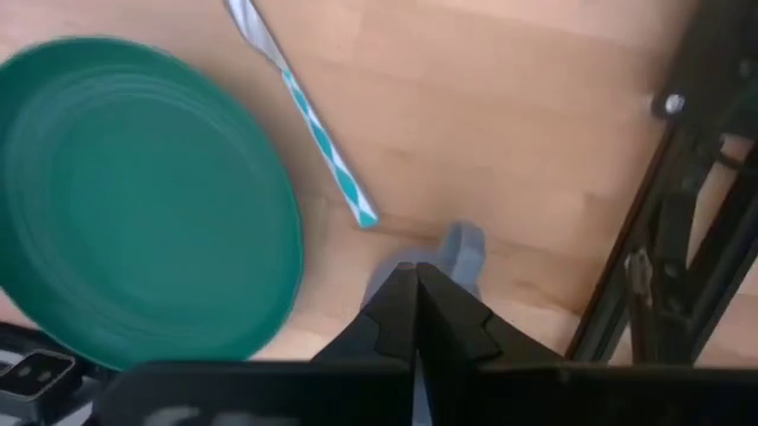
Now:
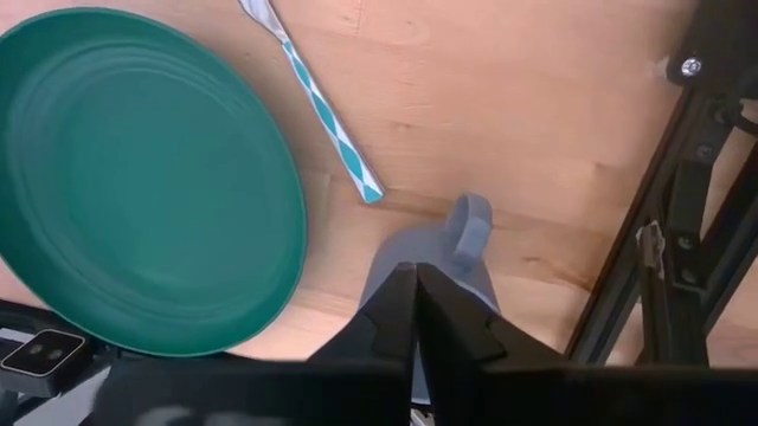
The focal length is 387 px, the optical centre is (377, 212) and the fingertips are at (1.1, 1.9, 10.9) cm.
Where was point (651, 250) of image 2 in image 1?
[640, 277]
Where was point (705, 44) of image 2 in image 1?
[687, 83]
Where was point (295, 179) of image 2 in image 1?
[292, 203]
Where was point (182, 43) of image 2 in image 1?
[185, 72]
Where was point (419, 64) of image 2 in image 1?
[415, 94]
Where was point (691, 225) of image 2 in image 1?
[677, 253]
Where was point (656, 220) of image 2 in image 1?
[644, 249]
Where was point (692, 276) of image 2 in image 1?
[678, 304]
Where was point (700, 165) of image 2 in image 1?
[684, 196]
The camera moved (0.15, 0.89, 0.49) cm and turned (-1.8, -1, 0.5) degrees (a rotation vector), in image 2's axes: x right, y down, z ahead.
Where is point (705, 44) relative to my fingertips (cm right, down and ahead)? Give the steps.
Same point in image 1: (687, 83)
Lens distortion: small
With the camera's turn undone = (687, 83) rotated by (1.8, 1, -0.5) degrees = (701, 65)
Disparity in y = 65 - 44 = 21 px
Pixels from centre = 65 - 212 = -147 px
Depth = (focal length * move down - pixels from centre * move ahead) / disparity = (387 * 0.89 - (-147) * 0.49) / 21 = (344.43 - (-72.03)) / 21 = 416.46 / 21 = 19.8 cm
Right of the camera ~ 17.0 cm
Down from the camera ~ -8.7 cm
Offset = (right, down, depth) - fingertips = (17.0, -8.7, 19.8) - (1.1, 1.9, 10.9) = (15.9, -10.6, 8.9) cm
Between the fingers? no
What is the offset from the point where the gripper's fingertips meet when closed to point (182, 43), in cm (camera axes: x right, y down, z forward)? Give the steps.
Same point in image 1: (185, 72)
Lens distortion: small
With the camera's turn undone = (185, 72) rotated by (1.8, 1, -0.5) degrees = (190, 61)
Disparity in y = 61 - 43 = 18 px
Pixels from centre = 61 - 212 = -151 px
Depth = (focal length * move down - pixels from centre * move ahead) / disparity = (387 * 0.89 - (-151) * 0.49) / 18 = (344.43 - (-73.99)) / 18 = 418.42 / 18 = 23.2 cm
Right of the camera = (x - centre x) * depth / focal length = (182 - 377) * 23.2 / 387 = -11.7 cm
Down from the camera = (y - centre y) * depth / focal length = (43 - 212) * 23.2 / 387 = -10.1 cm
Offset = (right, down, depth) - fingertips = (-11.7, -10.1, 23.2) - (1.1, 1.9, 10.9) = (-12.8, -12.0, 12.3) cm
Between the fingers? no
